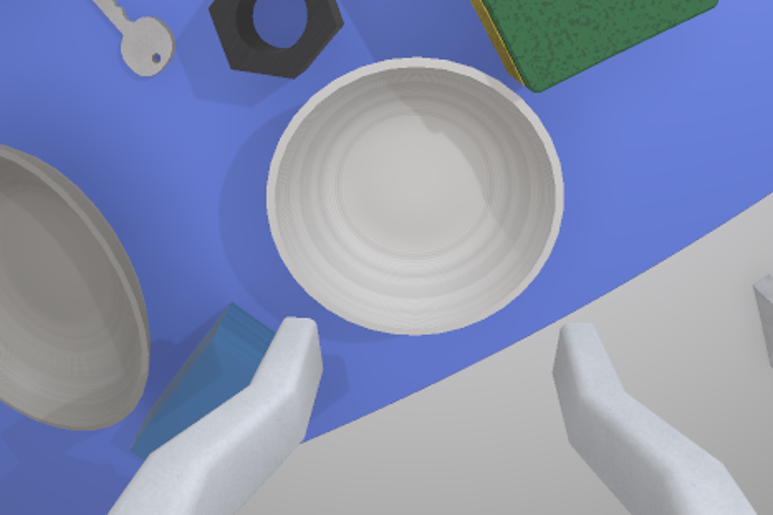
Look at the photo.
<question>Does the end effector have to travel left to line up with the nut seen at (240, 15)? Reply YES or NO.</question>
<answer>YES</answer>
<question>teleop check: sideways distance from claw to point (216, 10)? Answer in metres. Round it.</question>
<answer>left 0.07 metres</answer>
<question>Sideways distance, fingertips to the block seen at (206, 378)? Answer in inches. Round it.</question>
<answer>left 4 inches</answer>
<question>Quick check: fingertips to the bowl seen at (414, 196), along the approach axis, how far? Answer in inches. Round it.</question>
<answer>3 inches</answer>
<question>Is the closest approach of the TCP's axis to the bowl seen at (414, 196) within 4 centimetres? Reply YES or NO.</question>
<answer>YES</answer>
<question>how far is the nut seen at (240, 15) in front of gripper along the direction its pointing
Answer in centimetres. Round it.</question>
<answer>6 centimetres</answer>
